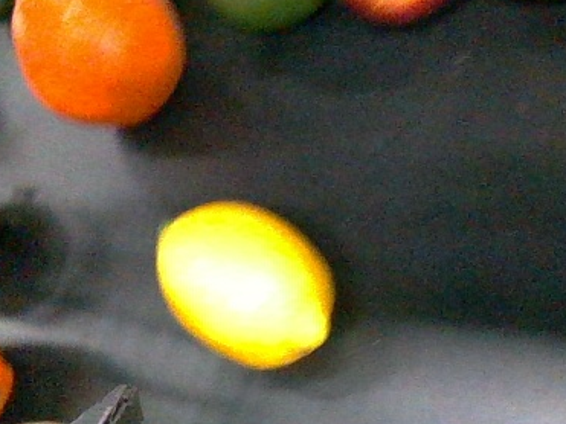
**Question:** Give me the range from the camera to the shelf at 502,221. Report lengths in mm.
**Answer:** Approx. 285 mm

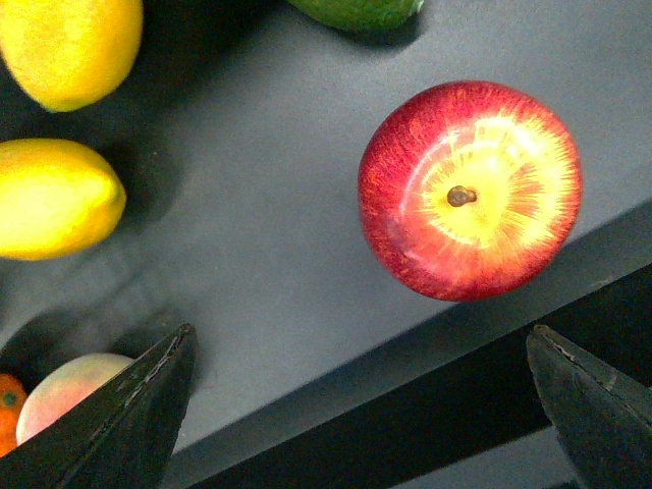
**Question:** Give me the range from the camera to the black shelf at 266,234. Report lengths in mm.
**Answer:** Approx. 237 mm

